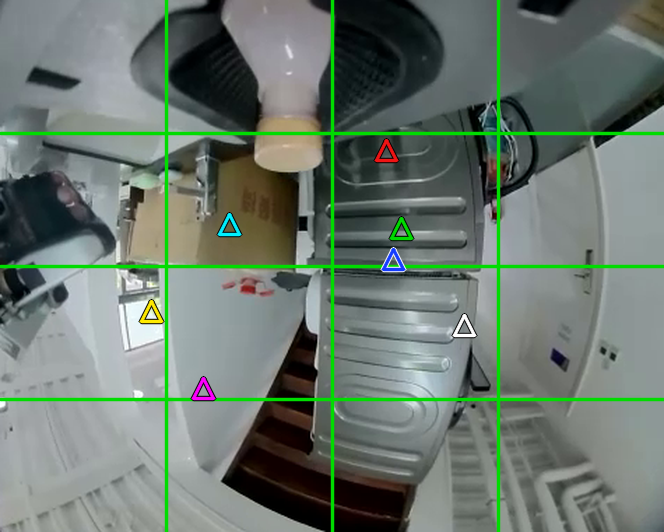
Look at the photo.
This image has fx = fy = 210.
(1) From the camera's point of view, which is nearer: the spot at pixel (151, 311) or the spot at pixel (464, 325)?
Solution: the spot at pixel (464, 325)
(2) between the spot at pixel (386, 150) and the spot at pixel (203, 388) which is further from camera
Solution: the spot at pixel (203, 388)
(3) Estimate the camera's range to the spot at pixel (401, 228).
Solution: 0.612 metres
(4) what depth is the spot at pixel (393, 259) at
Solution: 0.627 metres
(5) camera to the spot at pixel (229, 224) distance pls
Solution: 0.587 metres
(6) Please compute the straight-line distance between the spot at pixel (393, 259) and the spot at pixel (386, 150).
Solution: 0.334 metres
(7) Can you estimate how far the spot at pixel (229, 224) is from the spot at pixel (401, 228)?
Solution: 0.517 metres
